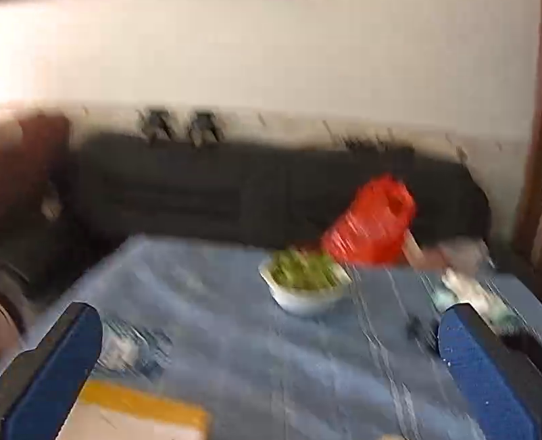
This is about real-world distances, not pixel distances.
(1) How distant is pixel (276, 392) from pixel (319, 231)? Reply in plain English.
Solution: A straight line from pixel (319, 231) to pixel (276, 392) would be 119 cm long.
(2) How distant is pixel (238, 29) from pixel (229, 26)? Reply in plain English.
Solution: A straight line from pixel (229, 26) to pixel (238, 29) would be 5 cm long.
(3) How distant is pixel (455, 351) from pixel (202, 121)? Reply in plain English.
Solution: A straight line from pixel (202, 121) to pixel (455, 351) would be 175 cm long.
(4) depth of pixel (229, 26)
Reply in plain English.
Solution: In camera coordinates, pixel (229, 26) has a depth of 171 cm.
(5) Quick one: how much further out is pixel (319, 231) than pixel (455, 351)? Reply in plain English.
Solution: From the camera, pixel (319, 231) is more distant than pixel (455, 351) by 156 cm.
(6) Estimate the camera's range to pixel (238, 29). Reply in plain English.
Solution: Relative to the camera, pixel (238, 29) sits at a depth of 172 cm.
